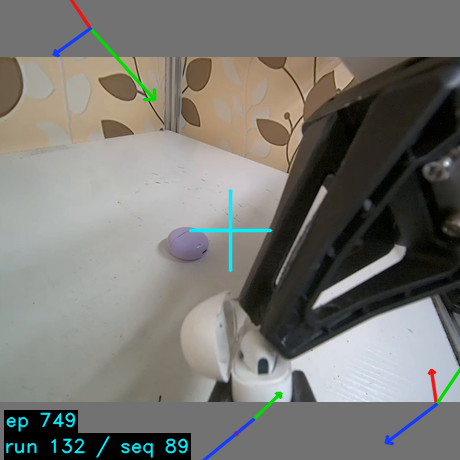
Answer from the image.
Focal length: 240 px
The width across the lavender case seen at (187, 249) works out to 1.9 inches.
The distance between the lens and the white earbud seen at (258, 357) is 3.1 inches.
